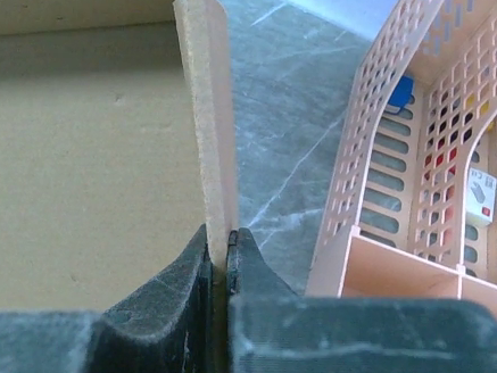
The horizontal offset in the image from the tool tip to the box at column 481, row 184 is 23.8 centimetres to the right.
